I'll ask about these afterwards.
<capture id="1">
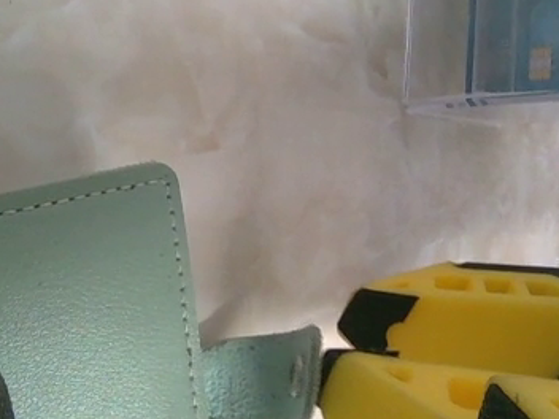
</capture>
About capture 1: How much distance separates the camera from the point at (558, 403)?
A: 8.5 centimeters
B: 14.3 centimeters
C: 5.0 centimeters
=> A: 8.5 centimeters
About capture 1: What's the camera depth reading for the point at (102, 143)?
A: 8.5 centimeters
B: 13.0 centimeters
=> B: 13.0 centimeters
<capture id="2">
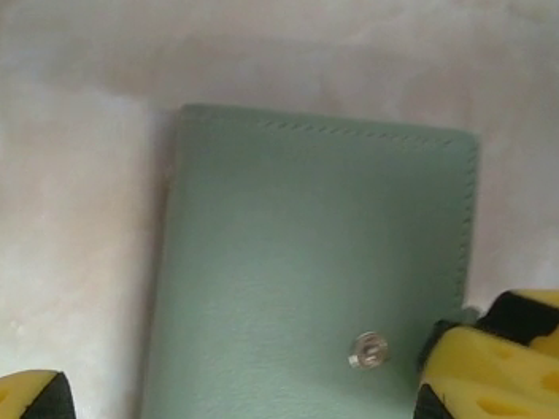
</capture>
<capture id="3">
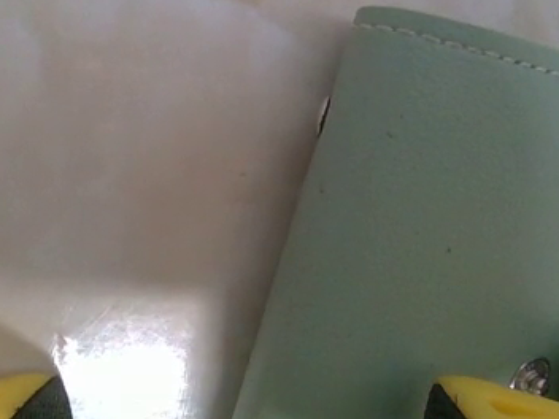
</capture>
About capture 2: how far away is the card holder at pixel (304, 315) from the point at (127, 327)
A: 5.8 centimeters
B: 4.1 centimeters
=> B: 4.1 centimeters
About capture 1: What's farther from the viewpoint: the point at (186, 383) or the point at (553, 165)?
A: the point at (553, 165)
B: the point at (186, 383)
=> A: the point at (553, 165)
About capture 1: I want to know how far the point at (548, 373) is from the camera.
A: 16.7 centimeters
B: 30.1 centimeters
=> A: 16.7 centimeters
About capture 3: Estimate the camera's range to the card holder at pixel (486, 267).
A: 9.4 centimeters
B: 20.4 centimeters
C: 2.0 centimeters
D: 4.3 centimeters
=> A: 9.4 centimeters
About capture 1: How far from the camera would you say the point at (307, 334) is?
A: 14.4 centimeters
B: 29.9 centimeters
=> A: 14.4 centimeters
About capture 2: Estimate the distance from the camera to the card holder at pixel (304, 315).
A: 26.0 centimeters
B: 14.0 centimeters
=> B: 14.0 centimeters
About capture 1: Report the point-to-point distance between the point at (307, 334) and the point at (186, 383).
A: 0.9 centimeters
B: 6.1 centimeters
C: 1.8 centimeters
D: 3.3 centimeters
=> D: 3.3 centimeters
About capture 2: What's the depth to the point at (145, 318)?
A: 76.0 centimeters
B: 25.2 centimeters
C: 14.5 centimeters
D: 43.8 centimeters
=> C: 14.5 centimeters
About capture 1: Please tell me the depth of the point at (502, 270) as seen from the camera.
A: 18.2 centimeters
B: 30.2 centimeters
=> A: 18.2 centimeters
